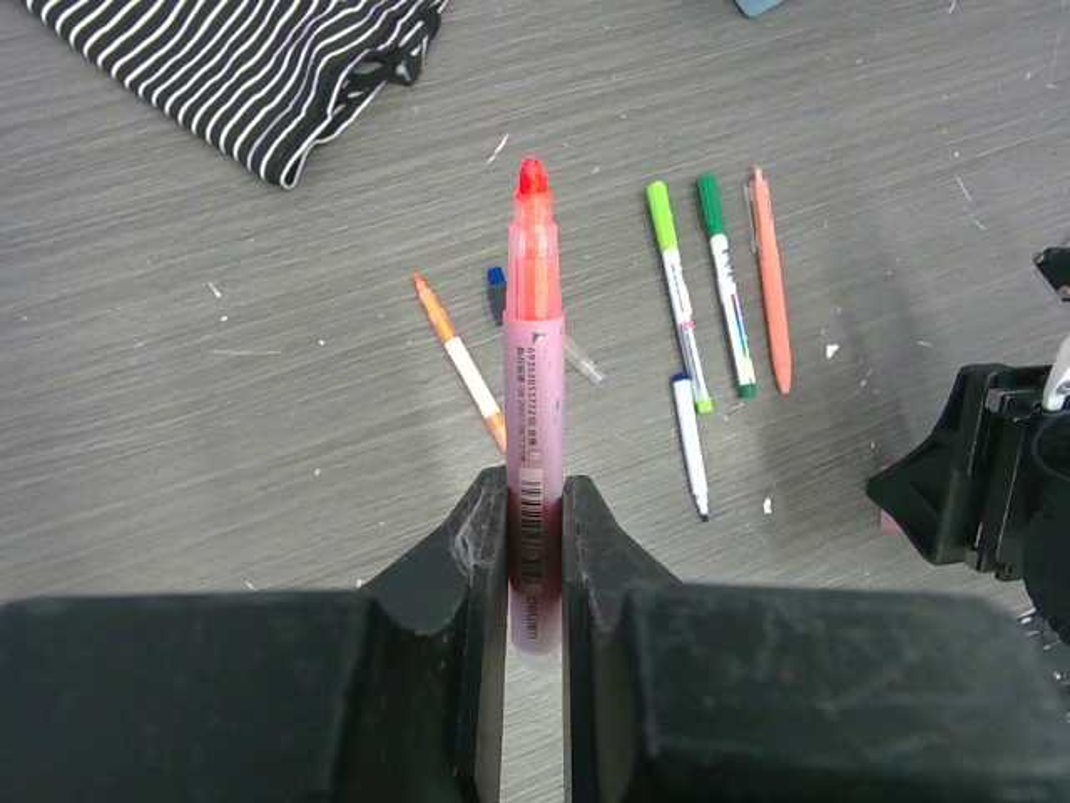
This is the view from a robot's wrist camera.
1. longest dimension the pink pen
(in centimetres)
Best guess, 9.4 cm.
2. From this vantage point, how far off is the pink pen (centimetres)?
That's 11.1 cm.
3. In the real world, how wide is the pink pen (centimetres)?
About 1.1 cm across.
